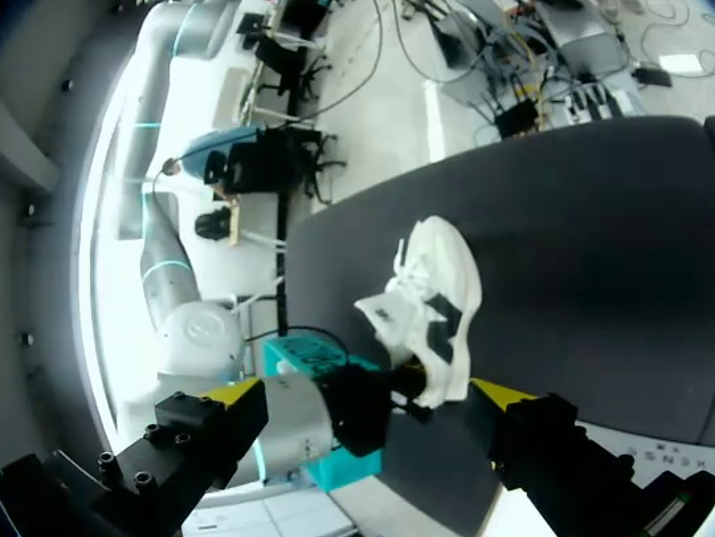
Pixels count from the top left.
[request] i need the depth for point (x=400, y=53)
[reply] Estimated at 1.64 metres.
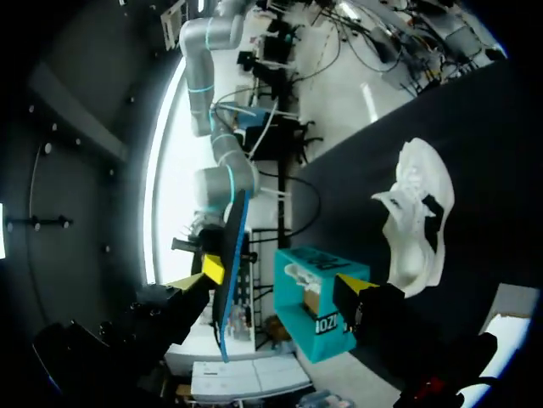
[request] i need the depth for point (x=373, y=133)
[reply] Estimated at 0.40 metres.
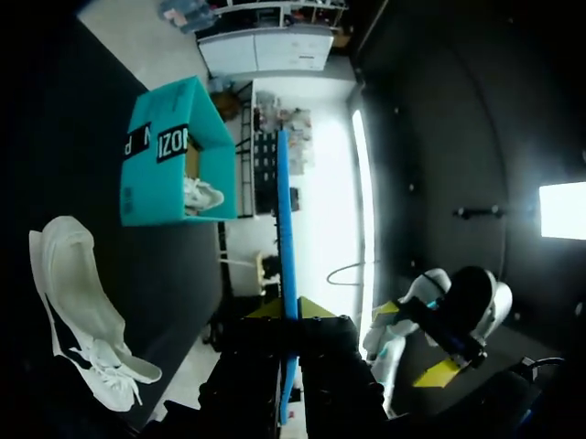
[request] i need the depth for point (x=341, y=73)
[reply] Estimated at 2.57 metres.
